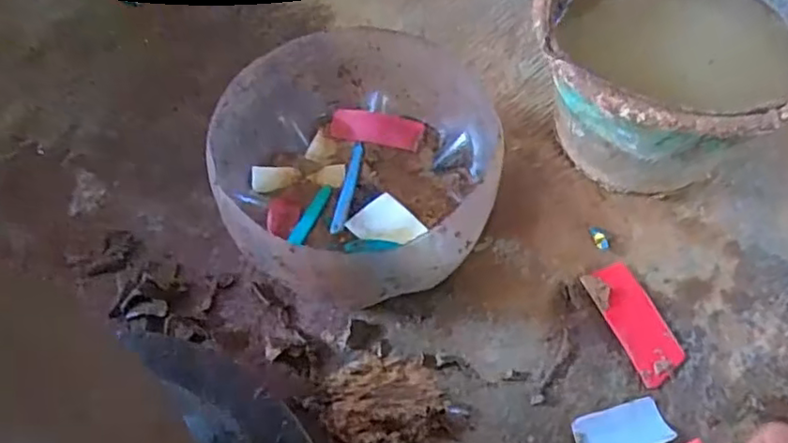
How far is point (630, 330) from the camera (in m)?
0.555
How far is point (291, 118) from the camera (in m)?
0.505
